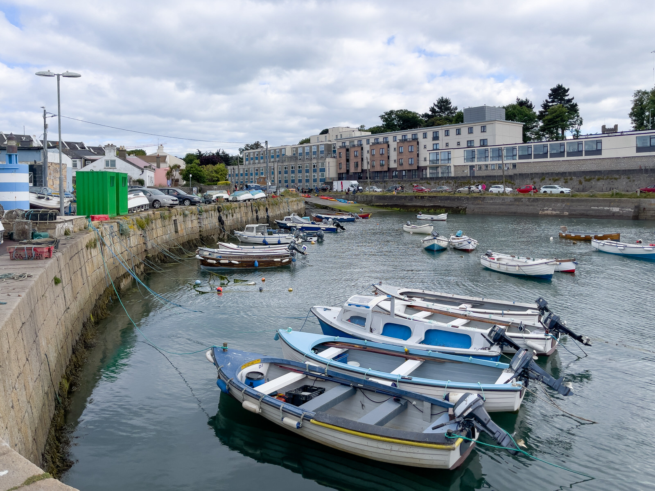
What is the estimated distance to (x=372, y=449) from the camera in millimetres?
9305

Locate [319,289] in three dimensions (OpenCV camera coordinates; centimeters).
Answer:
(-42, 230, 2559)

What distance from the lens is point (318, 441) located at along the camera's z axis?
32.6 ft

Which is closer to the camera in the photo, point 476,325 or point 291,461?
point 291,461

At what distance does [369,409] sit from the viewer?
1066cm

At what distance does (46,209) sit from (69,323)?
27.4ft

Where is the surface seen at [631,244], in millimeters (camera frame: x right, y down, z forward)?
(22681, -107, 36312)

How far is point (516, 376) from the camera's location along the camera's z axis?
36.9ft

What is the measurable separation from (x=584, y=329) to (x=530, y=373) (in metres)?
7.89

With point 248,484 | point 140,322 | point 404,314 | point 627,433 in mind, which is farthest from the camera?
point 140,322

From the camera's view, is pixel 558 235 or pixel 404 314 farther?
pixel 558 235

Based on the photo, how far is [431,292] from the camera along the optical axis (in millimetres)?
19281

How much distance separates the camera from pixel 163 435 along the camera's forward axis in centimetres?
1084

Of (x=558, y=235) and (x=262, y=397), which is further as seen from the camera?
(x=558, y=235)

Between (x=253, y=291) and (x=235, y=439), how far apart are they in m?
14.4

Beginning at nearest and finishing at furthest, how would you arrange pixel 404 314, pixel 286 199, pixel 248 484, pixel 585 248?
1. pixel 248 484
2. pixel 404 314
3. pixel 585 248
4. pixel 286 199

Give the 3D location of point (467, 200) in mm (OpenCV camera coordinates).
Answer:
(21151, -6824, 73312)

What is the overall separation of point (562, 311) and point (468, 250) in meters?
17.6

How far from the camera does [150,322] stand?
19094mm

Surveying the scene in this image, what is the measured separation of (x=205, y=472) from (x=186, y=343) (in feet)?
25.3

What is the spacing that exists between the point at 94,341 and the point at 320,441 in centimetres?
1037

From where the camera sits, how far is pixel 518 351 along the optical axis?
12.0 m

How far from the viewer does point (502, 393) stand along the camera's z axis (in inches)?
436
